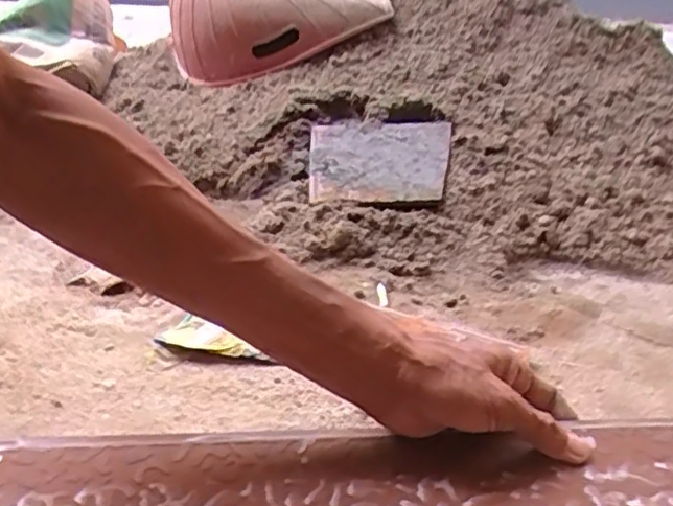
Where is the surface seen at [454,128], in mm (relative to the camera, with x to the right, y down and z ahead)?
(172, -182, 989)

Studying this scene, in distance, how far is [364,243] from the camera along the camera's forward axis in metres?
0.835

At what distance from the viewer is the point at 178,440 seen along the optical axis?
437mm

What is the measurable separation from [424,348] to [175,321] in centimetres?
35.2

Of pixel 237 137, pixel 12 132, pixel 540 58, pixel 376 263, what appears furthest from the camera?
pixel 540 58

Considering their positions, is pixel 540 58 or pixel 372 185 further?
pixel 540 58

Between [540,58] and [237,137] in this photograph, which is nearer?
[237,137]

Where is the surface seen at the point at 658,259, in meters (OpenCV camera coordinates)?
(0.428, 0.009, 0.899)

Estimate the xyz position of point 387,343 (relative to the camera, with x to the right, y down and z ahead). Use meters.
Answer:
(0.031, 0.055, 0.411)

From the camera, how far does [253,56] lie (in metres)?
1.123

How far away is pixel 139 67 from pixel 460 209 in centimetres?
68.1

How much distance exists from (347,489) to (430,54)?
2.704 feet

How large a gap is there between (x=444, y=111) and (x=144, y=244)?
71.2 cm

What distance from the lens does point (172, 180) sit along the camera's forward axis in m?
0.404

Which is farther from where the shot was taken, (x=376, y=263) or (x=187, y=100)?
(x=187, y=100)

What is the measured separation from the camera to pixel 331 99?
1053 mm

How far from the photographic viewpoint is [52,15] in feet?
4.079

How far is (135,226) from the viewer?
0.401 meters

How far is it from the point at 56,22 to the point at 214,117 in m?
0.438

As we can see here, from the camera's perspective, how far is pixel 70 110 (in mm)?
387

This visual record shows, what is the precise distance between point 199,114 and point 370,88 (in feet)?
0.901

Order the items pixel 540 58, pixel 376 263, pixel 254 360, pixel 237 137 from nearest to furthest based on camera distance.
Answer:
pixel 254 360 → pixel 376 263 → pixel 237 137 → pixel 540 58

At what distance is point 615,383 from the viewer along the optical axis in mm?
683
